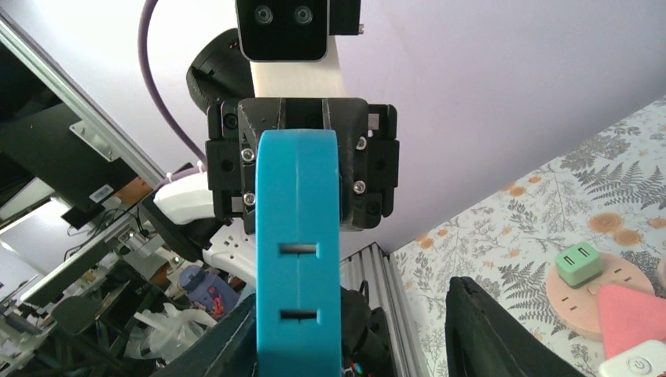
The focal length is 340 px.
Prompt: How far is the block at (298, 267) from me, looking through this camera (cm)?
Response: 6.5

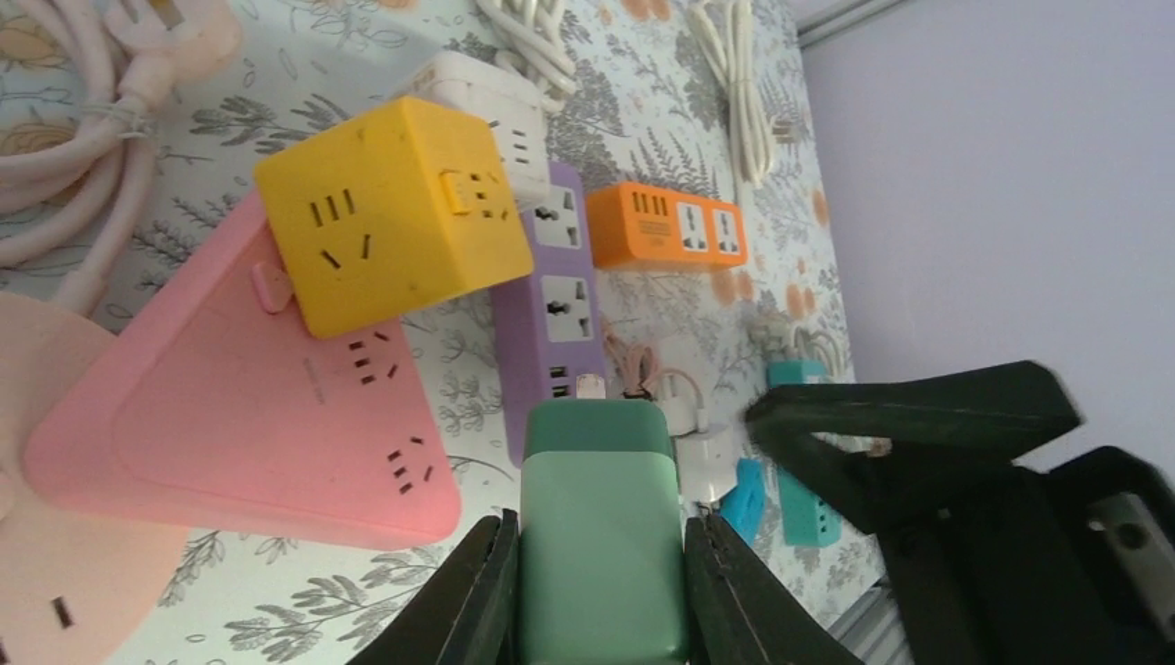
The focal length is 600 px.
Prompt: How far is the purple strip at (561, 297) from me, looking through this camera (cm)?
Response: 30.7

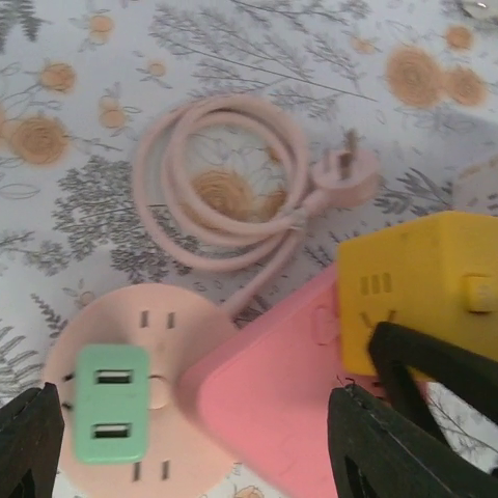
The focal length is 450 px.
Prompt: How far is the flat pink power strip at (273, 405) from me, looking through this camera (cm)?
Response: 18.8

